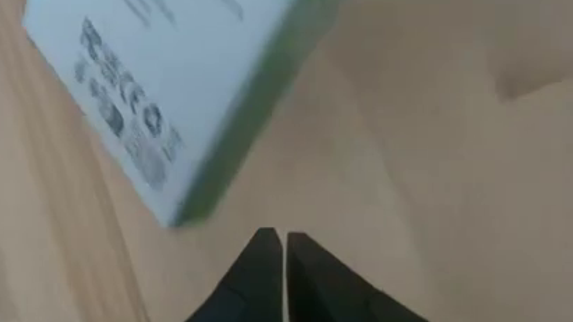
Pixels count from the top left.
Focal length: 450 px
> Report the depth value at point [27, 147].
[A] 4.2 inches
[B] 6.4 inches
[B] 6.4 inches
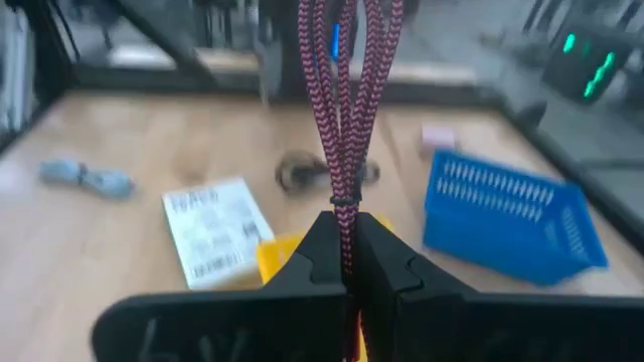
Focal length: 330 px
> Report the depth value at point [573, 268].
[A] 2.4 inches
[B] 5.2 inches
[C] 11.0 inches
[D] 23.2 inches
[C] 11.0 inches
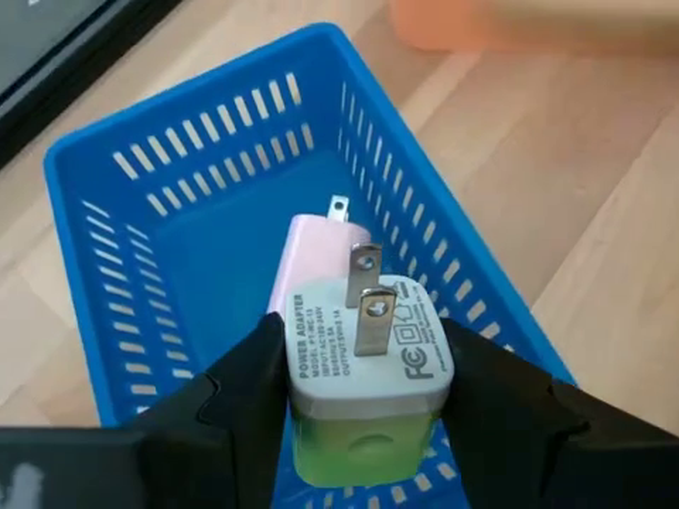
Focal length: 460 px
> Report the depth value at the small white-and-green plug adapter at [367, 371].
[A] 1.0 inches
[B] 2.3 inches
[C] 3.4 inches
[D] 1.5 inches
[C] 3.4 inches
